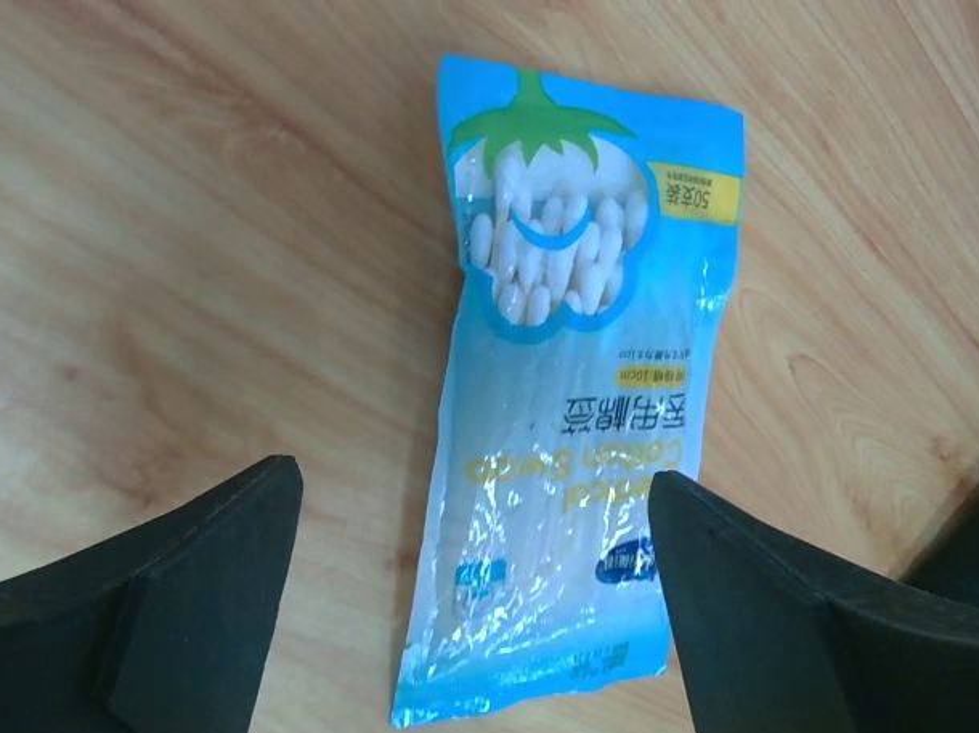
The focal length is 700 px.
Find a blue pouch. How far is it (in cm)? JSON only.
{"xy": [596, 169], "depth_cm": 17.0}
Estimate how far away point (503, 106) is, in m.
0.157
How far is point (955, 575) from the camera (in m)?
0.255
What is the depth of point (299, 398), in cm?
16.6
